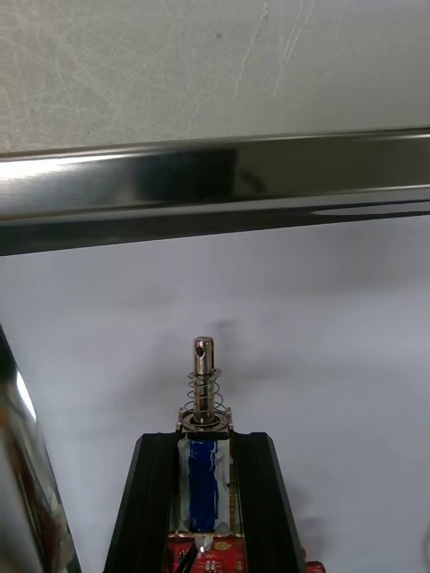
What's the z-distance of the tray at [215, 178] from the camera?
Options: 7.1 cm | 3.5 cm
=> 7.1 cm
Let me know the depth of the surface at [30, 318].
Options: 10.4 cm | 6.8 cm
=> 10.4 cm
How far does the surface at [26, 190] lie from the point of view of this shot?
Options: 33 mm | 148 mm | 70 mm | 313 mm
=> 70 mm
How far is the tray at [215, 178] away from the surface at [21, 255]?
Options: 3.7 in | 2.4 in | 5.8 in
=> 2.4 in
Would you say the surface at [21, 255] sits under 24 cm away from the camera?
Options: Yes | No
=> Yes
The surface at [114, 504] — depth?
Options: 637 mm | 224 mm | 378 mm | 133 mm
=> 133 mm
